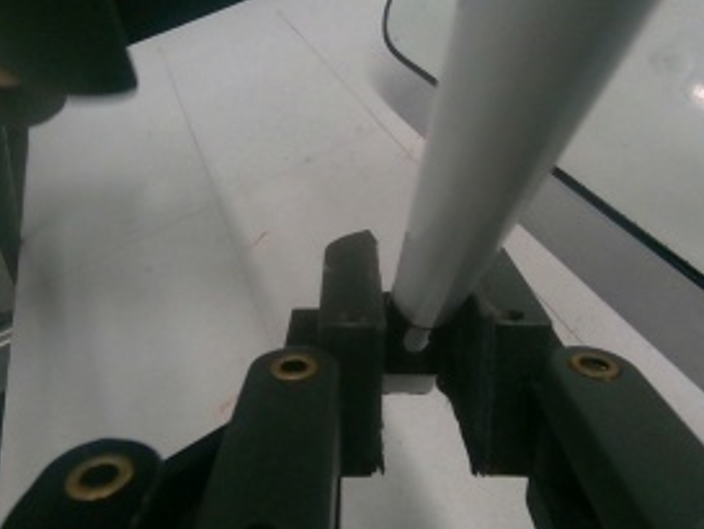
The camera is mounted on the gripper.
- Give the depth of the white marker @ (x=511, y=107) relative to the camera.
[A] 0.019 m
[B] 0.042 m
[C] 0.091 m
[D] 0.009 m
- B
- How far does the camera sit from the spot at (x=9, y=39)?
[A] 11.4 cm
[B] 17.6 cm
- A
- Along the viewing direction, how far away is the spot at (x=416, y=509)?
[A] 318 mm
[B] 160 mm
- B
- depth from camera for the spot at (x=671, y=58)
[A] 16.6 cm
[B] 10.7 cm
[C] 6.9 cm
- A
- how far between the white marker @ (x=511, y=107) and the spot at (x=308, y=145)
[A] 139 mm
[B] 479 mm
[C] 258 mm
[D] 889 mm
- C
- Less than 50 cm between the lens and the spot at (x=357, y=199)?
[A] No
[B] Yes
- B
